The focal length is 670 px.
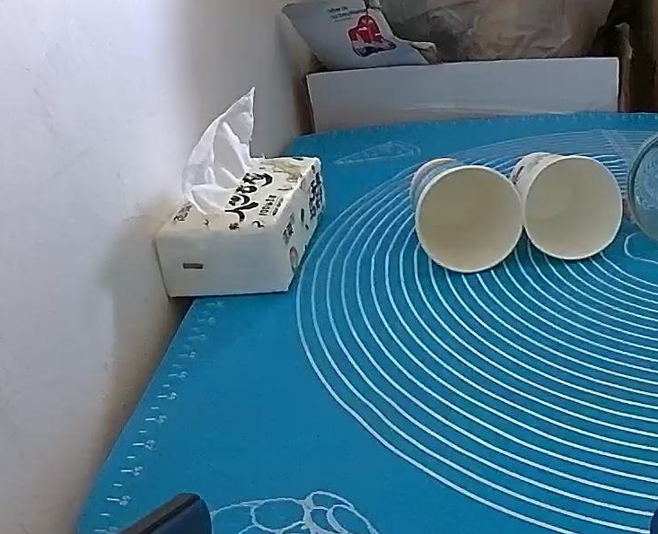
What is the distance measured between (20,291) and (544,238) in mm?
310

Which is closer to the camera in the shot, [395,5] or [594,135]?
[594,135]

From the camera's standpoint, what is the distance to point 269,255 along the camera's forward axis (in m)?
0.431

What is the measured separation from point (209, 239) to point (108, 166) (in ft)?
0.274

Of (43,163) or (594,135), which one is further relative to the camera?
(594,135)

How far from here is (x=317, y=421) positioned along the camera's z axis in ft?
1.058

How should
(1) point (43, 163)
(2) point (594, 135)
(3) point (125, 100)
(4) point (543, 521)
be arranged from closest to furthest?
(4) point (543, 521) < (1) point (43, 163) < (3) point (125, 100) < (2) point (594, 135)

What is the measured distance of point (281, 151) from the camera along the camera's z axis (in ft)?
2.417

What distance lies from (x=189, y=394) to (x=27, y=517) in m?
0.115

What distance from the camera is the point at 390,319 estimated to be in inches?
15.47

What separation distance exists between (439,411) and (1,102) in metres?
0.261

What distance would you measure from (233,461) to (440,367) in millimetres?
118

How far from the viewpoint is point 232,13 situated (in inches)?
23.46

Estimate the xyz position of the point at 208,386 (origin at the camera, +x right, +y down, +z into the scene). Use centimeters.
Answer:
(-6.7, 6.4, 36.3)

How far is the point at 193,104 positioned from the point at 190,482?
312mm

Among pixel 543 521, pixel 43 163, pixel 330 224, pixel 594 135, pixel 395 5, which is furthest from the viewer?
pixel 395 5

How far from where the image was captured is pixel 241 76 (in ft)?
2.043

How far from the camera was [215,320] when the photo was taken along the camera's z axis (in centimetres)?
42.6

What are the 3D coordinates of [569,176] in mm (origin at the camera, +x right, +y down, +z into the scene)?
(150, -60, 403)

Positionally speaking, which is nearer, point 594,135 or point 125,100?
point 125,100

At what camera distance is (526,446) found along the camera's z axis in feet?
0.923

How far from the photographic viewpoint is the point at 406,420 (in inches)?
12.31

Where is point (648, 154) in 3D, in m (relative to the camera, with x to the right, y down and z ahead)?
(0.207, -0.079, 0.402)
